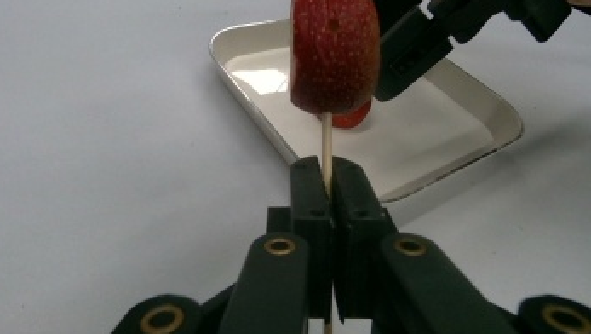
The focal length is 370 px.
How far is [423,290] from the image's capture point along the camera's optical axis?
2.32 inches

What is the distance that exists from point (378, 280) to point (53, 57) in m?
0.223

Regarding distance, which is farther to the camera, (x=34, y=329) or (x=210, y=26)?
(x=210, y=26)

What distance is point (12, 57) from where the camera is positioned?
201 millimetres

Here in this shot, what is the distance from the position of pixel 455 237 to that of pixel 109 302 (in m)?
0.147

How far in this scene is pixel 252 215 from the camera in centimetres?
15.9

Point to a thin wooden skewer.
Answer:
[327, 145]

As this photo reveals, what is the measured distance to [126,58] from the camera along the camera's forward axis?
21.9 cm

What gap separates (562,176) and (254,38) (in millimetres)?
205

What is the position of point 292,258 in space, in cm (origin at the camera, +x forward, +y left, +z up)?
(6.7, 0.1, -1.7)

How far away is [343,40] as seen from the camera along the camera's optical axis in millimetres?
85

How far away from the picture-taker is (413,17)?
150 mm

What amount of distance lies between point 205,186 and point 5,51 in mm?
148

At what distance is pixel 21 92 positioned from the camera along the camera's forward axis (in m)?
0.183

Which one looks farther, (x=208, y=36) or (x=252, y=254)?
(x=208, y=36)

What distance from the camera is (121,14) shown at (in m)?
0.252

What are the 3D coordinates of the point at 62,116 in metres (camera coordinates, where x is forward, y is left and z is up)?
(0.178, 0.115, 0.025)

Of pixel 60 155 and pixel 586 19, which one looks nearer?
pixel 60 155
